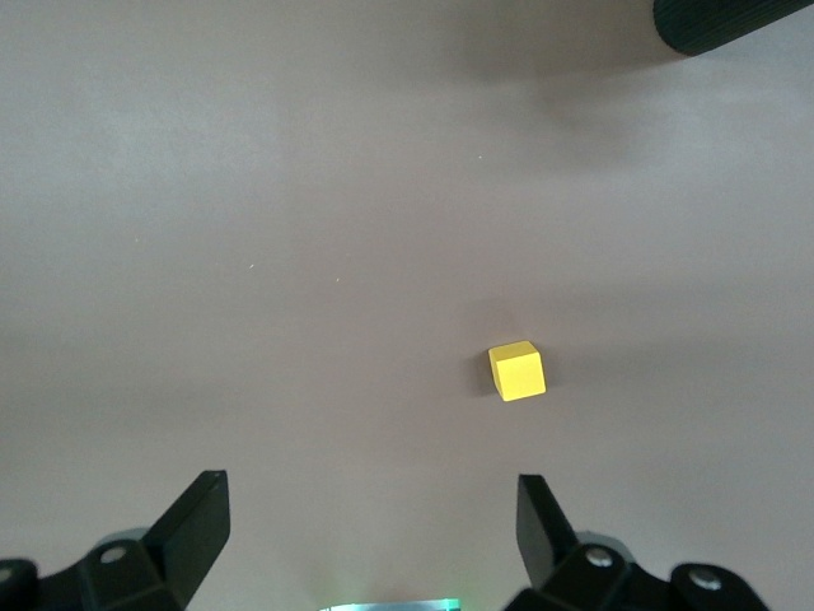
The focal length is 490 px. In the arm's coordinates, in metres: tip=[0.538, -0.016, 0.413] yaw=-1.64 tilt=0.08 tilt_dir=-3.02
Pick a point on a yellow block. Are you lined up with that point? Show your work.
Yellow block: pixel (518, 376)
Spot straight below the gripper: (391, 288)
Offset right in the image ~ 0.140 m
Offset up in the image ~ -0.094 m
Image right, in the arm's axes = (cos(yaw), sin(yaw)) = (cos(-1.64), sin(-1.64)) = (-0.069, -0.998)
Image up, in the arm's axes = (-sin(yaw), cos(yaw)) = (0.998, -0.069)
Move = offset right * image right + offset up * image up = 0.140 * (-0.069, -0.998) + (-0.094) * (0.998, -0.069) = (-0.103, -0.133) m
Goal = tip + move = (0.538, -0.016) + (-0.103, -0.133) = (0.435, -0.149) m
Length of the move = sqrt((-0.103)**2 + (-0.133)**2) = 0.168 m
Lined up (within 0.02 m)? 0.168 >= 0.02, so no
